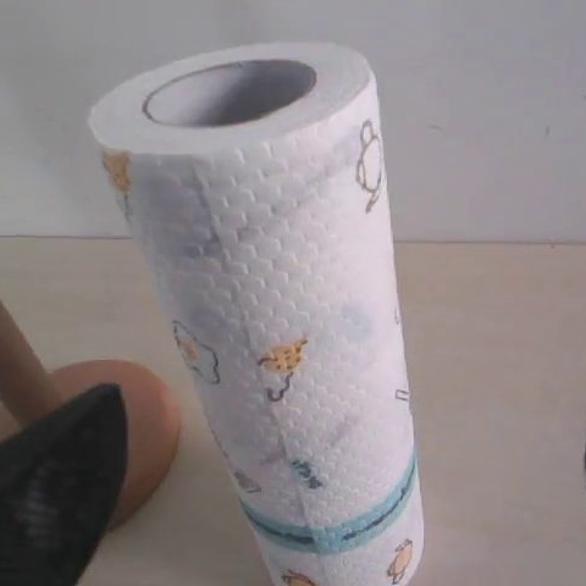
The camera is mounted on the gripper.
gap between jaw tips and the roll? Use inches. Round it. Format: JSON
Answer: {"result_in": 3}
